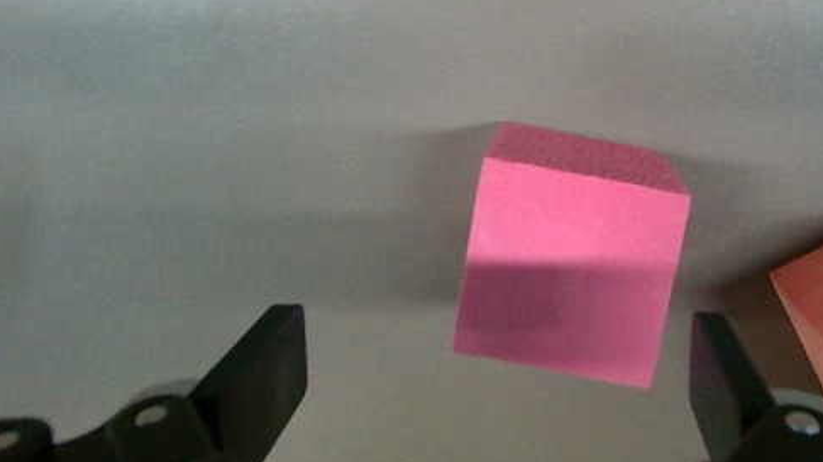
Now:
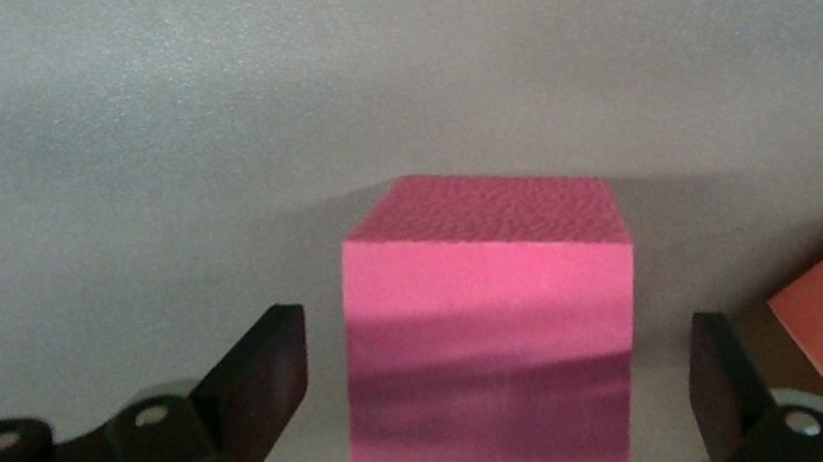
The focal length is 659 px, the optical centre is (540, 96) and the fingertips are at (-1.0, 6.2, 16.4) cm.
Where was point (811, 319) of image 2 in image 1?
[803, 288]
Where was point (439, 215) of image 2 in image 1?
[545, 152]
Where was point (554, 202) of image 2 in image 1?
[626, 160]
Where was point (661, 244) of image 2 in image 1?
[695, 211]
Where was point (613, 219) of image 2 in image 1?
[674, 179]
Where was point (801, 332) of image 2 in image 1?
[794, 296]
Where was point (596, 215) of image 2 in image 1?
[661, 174]
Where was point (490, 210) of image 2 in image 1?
[580, 156]
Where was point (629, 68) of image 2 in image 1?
[696, 69]
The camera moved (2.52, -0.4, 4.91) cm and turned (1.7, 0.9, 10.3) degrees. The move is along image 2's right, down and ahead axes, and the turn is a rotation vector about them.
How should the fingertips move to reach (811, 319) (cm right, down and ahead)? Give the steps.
Same point in image 1: (803, 288)
Lens distortion: small
Corrected for the turn = (803, 288) rotated by (-1.7, -0.9, -10.3) degrees = (825, 258)
Disparity in y = 258 - 319 = -61 px
Pixels from centre = 258 - 96 = 162 px
Depth = (focal length × move down - pixels from centre × move ahead) / disparity = (659 × (-0.4) - 162 × 4.91) / (-61) = (-263.6 - 795.42) / (-61) = -1059.02 / (-61) = 17.4 cm
Right of the camera = (x - centre x) × depth / focal length = (811 - 540) × 17.4 / 659 = 7.2 cm
Down from the camera = (y - centre y) × depth / focal length = (319 - 96) × 17.4 / 659 = 5.9 cm
From the fingertips = (right, down, depth) - fingertips = (7.2, 5.9, 17.4) - (-1.0, 6.2, 16.4) = (8.2, -0.3, 1.0) cm
Would the fingertips close on that exact spot? no
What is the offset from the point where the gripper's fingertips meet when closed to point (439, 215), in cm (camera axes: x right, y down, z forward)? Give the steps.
Same point in image 1: (545, 152)
Lens distortion: small
Corrected for the turn = (545, 152) rotated by (-1.7, -0.9, -10.3) degrees = (546, 171)
Disparity in x = 546 - 439 = 107 px
Pixels from centre = 546 - 540 = 6 px
Depth = (focal length × move right - pixels from centre × move ahead) / disparity = (659 × 2.52 - 6 × 4.91) / 107 = (1660.68 - 29.46) / 107 = 1631.22 / 107 = 15.2 cm
Right of the camera = (x - centre x) × depth / focal length = (439 - 540) × 15.2 / 659 = -2.3 cm
Down from the camera = (y - centre y) × depth / focal length = (215 - 96) × 15.2 / 659 = 2.7 cm
From the fingertips = (right, down, depth) - fingertips = (-2.3, 2.7, 15.2) - (-1.0, 6.2, 16.4) = (-1.3, -3.5, -1.2) cm
Would the fingertips close on that exact spot? no
